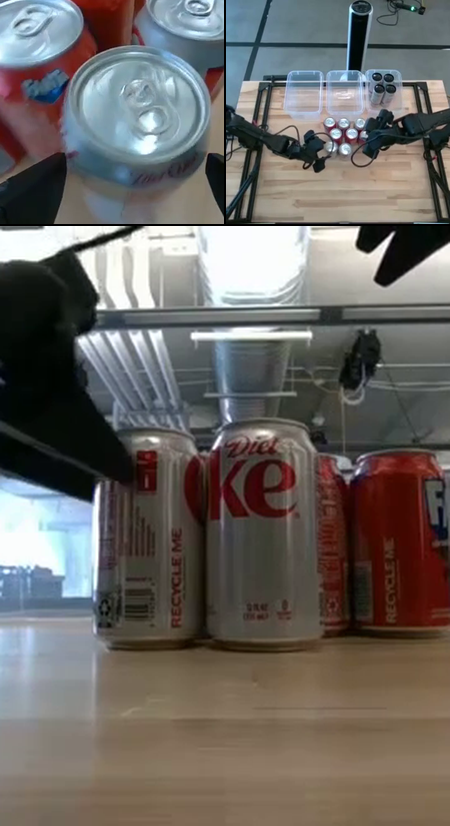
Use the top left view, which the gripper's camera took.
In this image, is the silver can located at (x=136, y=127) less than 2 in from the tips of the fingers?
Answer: Yep
